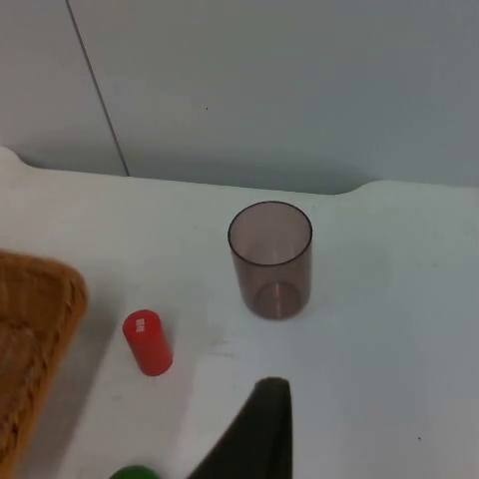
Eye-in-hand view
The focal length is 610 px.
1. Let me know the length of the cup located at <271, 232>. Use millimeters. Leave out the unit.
106
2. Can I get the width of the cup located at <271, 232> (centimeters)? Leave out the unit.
6.3
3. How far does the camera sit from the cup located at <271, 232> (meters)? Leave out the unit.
0.538
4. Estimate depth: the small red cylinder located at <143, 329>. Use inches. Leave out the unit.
19.0
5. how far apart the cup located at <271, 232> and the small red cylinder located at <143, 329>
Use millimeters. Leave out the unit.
137
